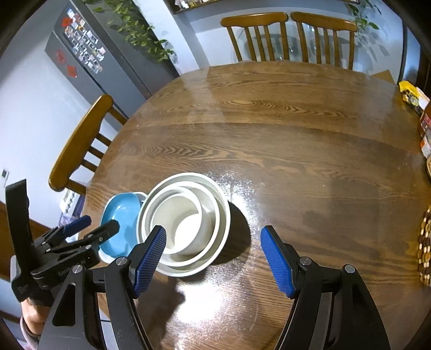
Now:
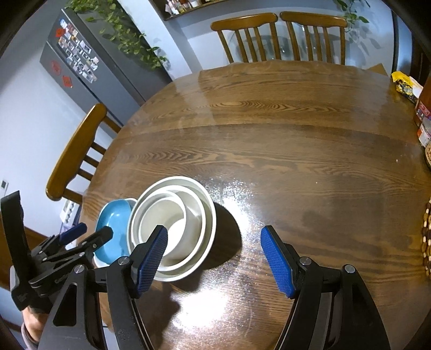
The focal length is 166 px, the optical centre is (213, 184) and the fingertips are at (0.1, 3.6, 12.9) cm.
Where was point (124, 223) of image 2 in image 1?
[131, 216]
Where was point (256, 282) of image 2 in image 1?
[263, 278]
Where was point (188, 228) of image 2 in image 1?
[203, 225]
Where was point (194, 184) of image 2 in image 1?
[207, 181]
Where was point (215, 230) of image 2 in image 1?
[229, 227]
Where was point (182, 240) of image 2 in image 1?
[197, 237]
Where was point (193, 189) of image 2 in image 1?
[207, 186]
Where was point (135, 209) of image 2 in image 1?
[146, 203]
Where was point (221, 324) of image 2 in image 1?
[227, 319]
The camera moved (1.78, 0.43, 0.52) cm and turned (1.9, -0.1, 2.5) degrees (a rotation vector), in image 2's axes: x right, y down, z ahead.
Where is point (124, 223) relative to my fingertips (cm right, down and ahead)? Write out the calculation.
Same point in image 1: (131, 216)
Lens distortion: too large to triangulate
Estimated depth ≈ 28.2 cm
Right of the camera ≈ -17.3 cm
Down from the camera ≈ 7.5 cm
Offset = (right, down, depth) - fingertips = (-17.3, 7.5, 28.2) - (0.1, 3.6, 12.9) = (-17.4, 3.9, 15.3) cm
Is that point where the fingertips would close? no
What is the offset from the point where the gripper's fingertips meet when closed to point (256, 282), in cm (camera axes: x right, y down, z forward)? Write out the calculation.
Same point in image 1: (263, 278)
Lens distortion: too large to triangulate
Estimated depth ≈ 17.7 cm
Right of the camera ≈ 5.4 cm
Down from the camera ≈ 12.3 cm
Offset = (right, down, depth) - fingertips = (5.4, 12.3, 17.7) - (0.1, 3.6, 12.9) = (5.3, 8.7, 4.8) cm
Is that point where the fingertips would close? no
